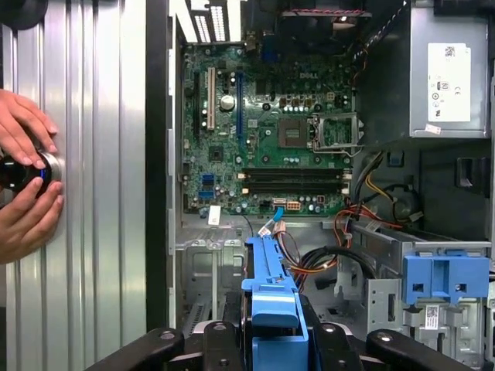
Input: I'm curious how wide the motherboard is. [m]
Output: 0.248
